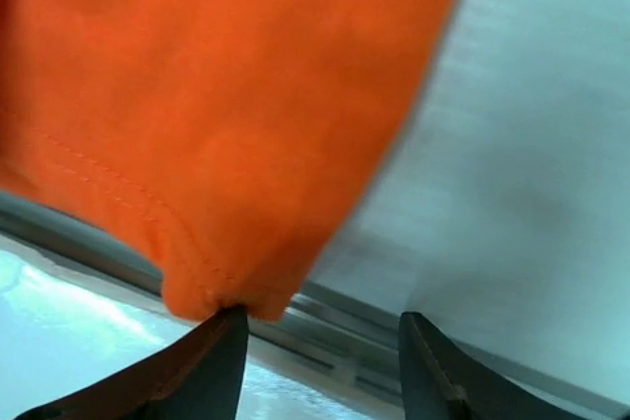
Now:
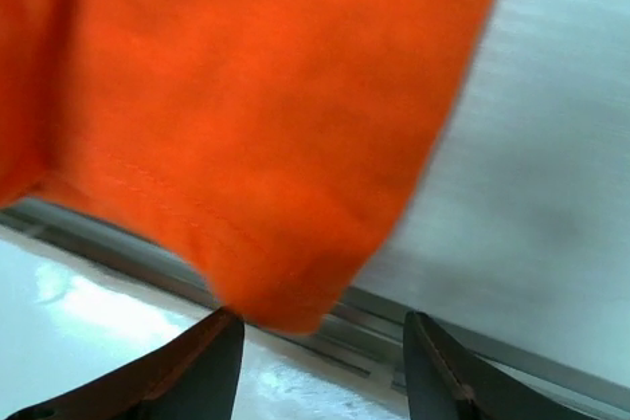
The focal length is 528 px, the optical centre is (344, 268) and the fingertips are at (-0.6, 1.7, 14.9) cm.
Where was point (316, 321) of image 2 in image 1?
[275, 316]
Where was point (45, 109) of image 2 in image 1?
out of view
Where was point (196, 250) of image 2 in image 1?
[151, 240]
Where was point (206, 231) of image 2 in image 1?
[161, 221]
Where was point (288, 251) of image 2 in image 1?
[246, 245]
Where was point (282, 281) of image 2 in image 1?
[240, 275]
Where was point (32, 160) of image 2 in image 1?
out of view
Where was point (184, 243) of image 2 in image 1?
[138, 233]
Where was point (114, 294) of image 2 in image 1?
[68, 285]
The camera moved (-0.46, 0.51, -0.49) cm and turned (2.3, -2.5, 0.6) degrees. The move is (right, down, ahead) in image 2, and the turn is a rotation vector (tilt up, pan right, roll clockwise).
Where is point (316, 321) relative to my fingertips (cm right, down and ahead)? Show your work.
In image 1: (275, 316)
Lens distortion: small
With the camera's turn undone = (275, 316) rotated by (-2.3, 2.5, -0.6) degrees = (299, 338)
Parallax in x = 299 - 316 = -17 px
Pixels from centre = 299 - 344 = -45 px
Depth = (focal length × move right - pixels from centre × move ahead) / parallax = (528 × (-0.46) - (-45) × (-0.49)) / (-17) = (-242.88 - 22.05) / (-17) = -264.93 / (-17) = 15.6 cm
Right of the camera = (x - centre x) × depth / focal length = (316 - 344) × 15.6 / 528 = -0.8 cm
Down from the camera = (y - centre y) × depth / focal length = (321 - 268) × 15.6 / 528 = 1.6 cm
Offset = (right, down, depth) - fingertips = (-0.8, 1.6, 15.6) - (-0.6, 1.7, 14.9) = (-0.2, -0.1, 0.7) cm
Is that point where the fingertips would close? yes
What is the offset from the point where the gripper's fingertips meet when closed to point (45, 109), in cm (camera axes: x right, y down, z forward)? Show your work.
In image 1: out of view, so can't triangulate
Estimated depth ≈ 14.9 cm
Right of the camera ≈ -8.6 cm
Down from the camera ≈ -4.6 cm
Offset = (right, down, depth) - fingertips = (-8.6, -4.6, 14.9) - (-0.6, 1.7, 14.9) = (-8.0, -6.3, 0.0) cm
Is that point where the fingertips would close? no
